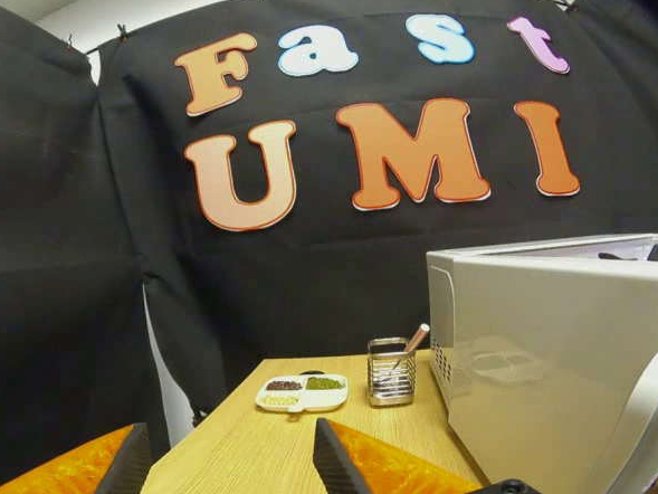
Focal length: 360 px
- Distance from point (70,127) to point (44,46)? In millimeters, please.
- Close to 391 millimeters.
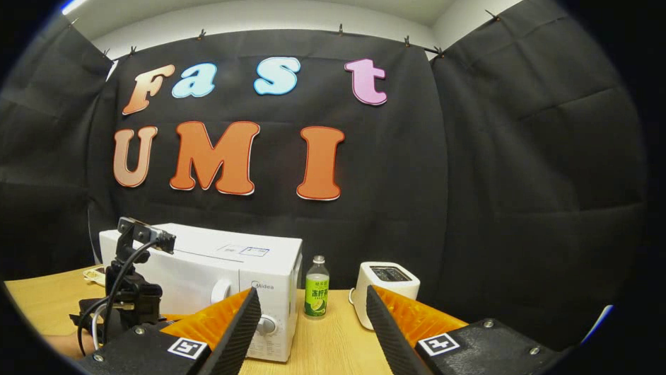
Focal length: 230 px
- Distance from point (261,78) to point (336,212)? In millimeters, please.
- Close to 695 millimeters.
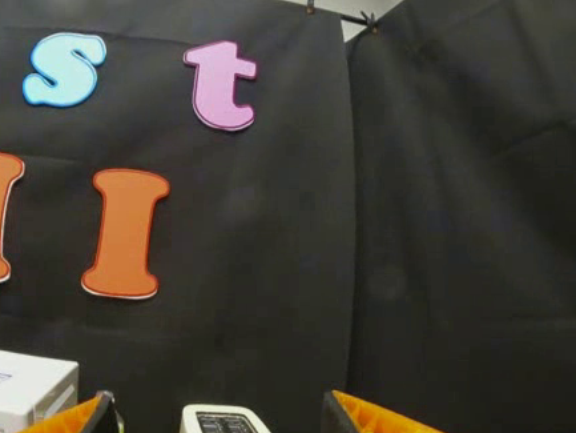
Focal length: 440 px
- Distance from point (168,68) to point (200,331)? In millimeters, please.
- Close to 705 millimeters.
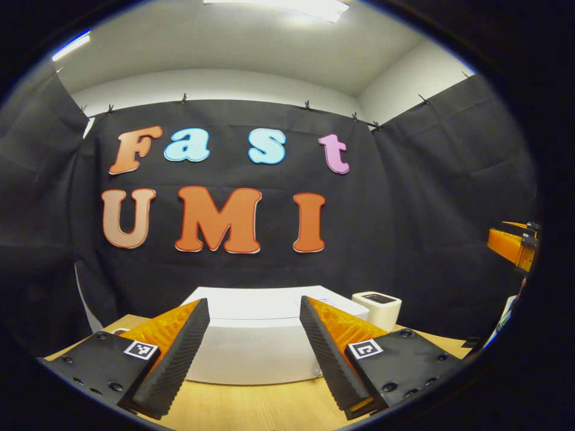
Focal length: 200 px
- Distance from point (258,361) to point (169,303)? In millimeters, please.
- Close to 626 millimeters.
